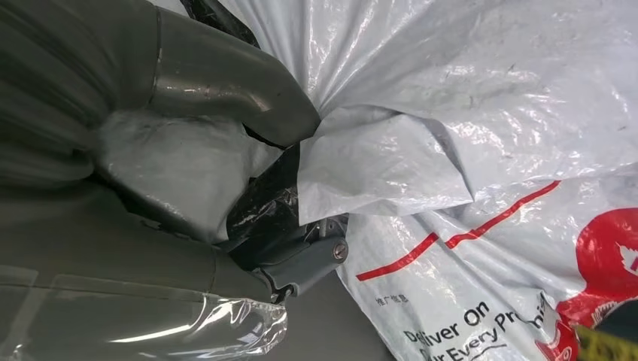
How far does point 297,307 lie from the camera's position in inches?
9.20
